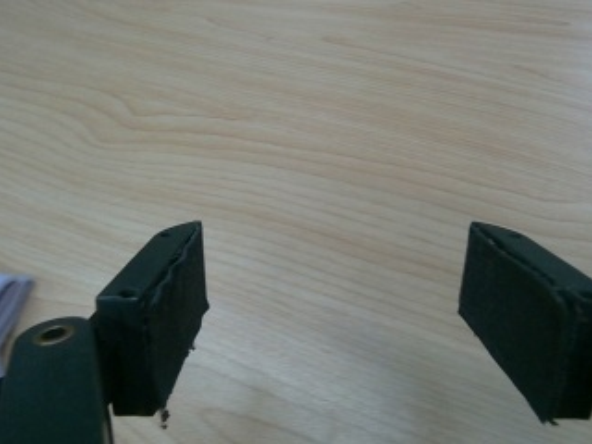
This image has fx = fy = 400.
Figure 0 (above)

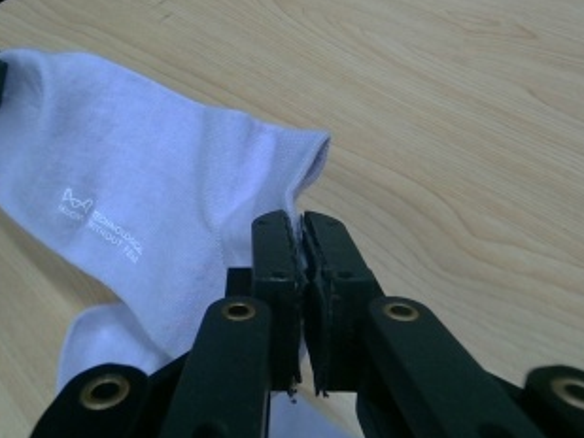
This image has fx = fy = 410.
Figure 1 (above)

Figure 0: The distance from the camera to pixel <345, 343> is 5.2 in.
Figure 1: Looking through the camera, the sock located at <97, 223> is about 6.1 in away.
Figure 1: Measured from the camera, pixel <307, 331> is 3.5 in away.
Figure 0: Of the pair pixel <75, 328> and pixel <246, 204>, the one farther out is pixel <246, 204>.
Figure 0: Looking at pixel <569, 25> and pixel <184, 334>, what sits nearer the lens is pixel <184, 334>.
